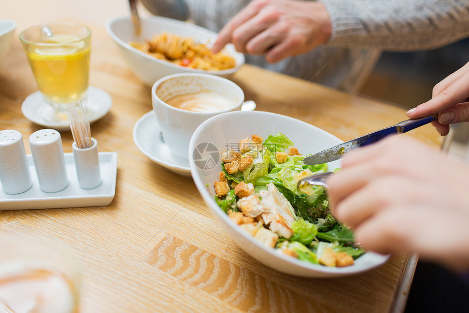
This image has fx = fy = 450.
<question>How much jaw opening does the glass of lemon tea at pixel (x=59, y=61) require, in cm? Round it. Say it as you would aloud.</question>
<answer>Eight centimetres.</answer>
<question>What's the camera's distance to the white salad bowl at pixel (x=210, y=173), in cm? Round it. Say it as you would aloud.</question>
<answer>Forty-six centimetres.</answer>
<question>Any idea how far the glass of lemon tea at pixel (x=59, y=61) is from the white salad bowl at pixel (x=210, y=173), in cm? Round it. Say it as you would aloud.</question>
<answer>Twenty-eight centimetres.</answer>
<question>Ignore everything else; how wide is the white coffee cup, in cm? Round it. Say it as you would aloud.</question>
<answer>Ten centimetres.</answer>
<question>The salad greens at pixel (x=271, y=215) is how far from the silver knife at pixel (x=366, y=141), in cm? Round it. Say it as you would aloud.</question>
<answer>Thirteen centimetres.</answer>
